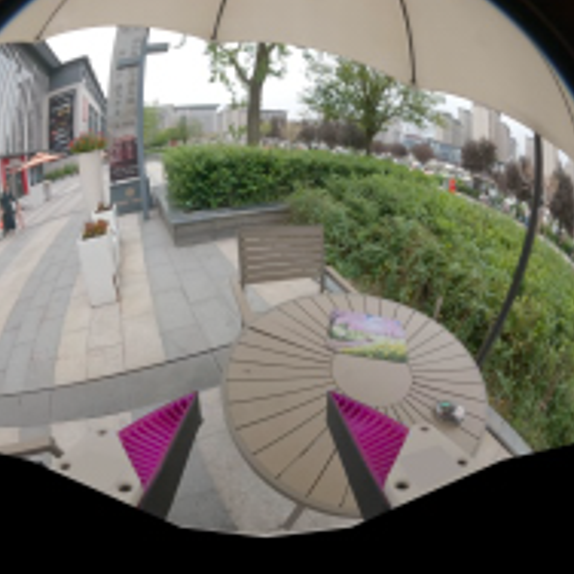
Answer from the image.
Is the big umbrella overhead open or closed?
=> open
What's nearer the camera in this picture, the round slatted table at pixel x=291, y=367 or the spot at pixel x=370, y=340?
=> the round slatted table
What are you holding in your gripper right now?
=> I'm not holding anything; my gripper is empty.
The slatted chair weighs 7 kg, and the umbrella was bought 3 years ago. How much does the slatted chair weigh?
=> The slatted chair weighs 7 kg.
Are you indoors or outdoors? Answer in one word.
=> Outdoors
